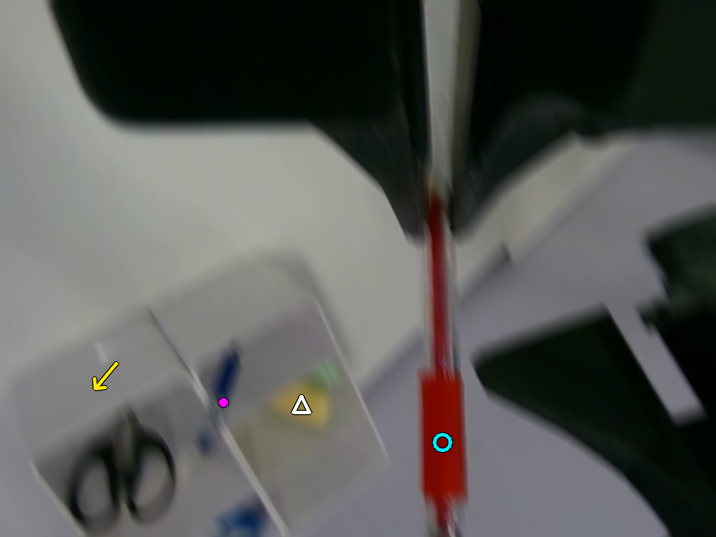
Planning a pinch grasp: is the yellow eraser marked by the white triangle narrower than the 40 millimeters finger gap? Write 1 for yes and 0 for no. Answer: 1
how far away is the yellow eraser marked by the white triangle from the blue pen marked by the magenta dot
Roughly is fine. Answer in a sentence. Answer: The straight-line distance between the blue pen marked by the magenta dot and the yellow eraser marked by the white triangle is 57 millimeters.
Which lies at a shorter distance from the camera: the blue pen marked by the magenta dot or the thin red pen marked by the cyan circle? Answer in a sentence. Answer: The blue pen marked by the magenta dot and the thin red pen marked by the cyan circle differ in depth, and the closer of them is the thin red pen.
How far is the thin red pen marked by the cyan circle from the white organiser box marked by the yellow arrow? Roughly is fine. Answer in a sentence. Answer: In the real scene, the thin red pen marked by the cyan circle and the white organiser box marked by the yellow arrow are separated by 275 millimeters, point to point.
